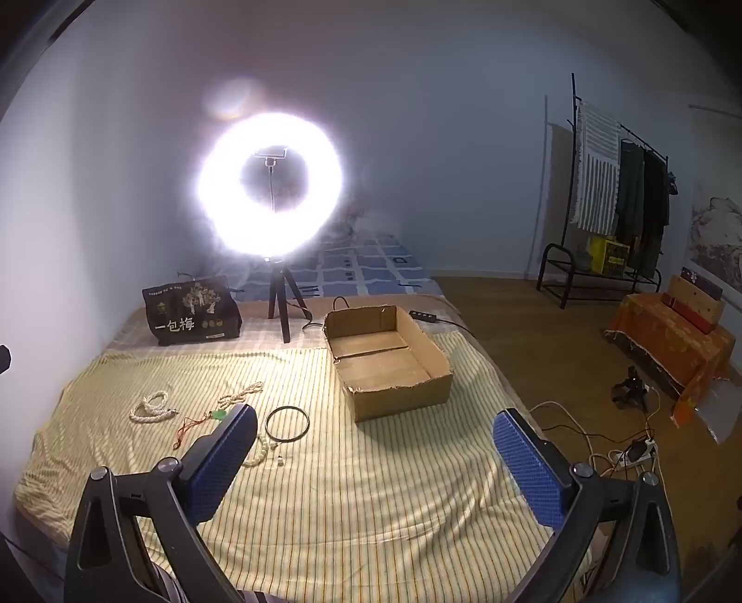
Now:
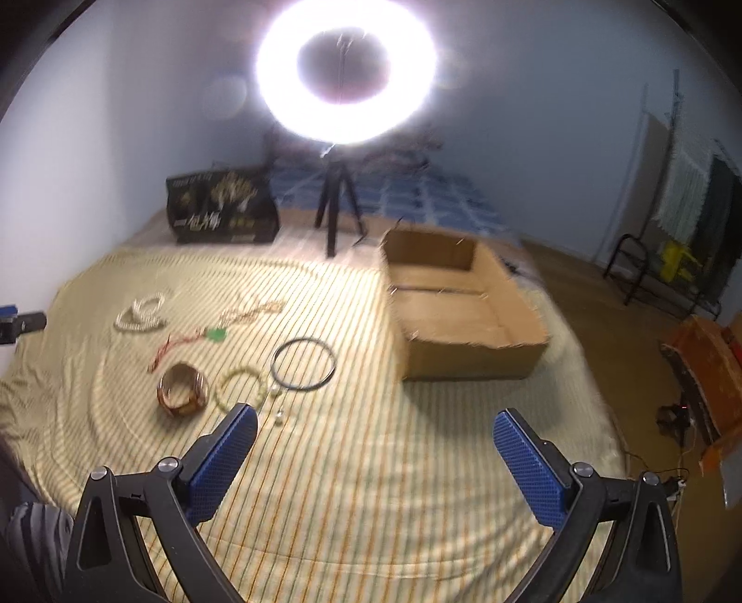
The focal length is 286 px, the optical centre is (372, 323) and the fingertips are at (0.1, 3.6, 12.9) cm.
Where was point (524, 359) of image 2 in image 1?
[439, 388]
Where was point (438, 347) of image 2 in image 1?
[373, 394]
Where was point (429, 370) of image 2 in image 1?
[372, 411]
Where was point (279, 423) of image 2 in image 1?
[281, 464]
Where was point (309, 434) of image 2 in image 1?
[302, 467]
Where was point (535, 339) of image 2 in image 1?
[443, 372]
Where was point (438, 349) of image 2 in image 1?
[373, 395]
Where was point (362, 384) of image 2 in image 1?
[330, 429]
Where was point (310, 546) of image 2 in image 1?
[320, 534]
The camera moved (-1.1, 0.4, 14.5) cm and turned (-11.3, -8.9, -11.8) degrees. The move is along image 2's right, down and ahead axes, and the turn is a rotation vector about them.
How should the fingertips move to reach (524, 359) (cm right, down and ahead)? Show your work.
In image 1: (439, 388)
Lens distortion: too large to triangulate
Estimated depth ≈ 27.3 cm
Right of the camera ≈ 16.2 cm
Down from the camera ≈ 3.9 cm
Offset = (right, down, depth) - fingertips = (16.2, 3.9, 27.3) - (0.1, 3.6, 12.9) = (16.1, 0.3, 14.4) cm
Would the fingertips close on that exact spot? no
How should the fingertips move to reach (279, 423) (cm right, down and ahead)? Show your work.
In image 1: (281, 464)
Lens distortion: too large to triangulate
Estimated depth ≈ 24.3 cm
Right of the camera ≈ -8.6 cm
Down from the camera ≈ 9.2 cm
Offset = (right, down, depth) - fingertips = (-8.6, 9.2, 24.3) - (0.1, 3.6, 12.9) = (-8.7, 5.6, 11.4) cm
Would the fingertips close on that exact spot? no
